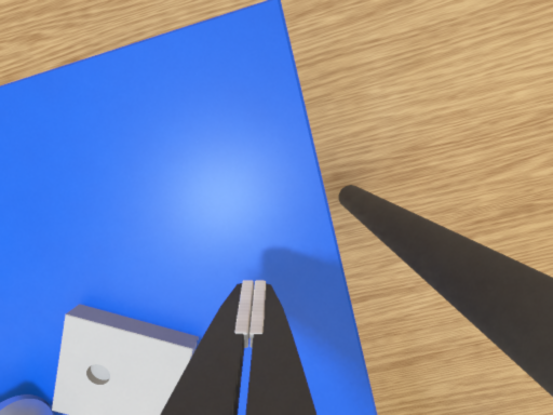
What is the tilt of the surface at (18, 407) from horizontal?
90 degrees.
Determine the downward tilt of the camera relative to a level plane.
78 degrees.
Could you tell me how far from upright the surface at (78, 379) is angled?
90 degrees.
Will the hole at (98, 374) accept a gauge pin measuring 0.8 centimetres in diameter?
Yes.
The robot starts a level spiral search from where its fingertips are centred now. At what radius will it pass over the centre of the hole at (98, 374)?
14.2 centimetres.
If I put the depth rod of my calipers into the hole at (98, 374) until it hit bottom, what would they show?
0.4 centimetres.
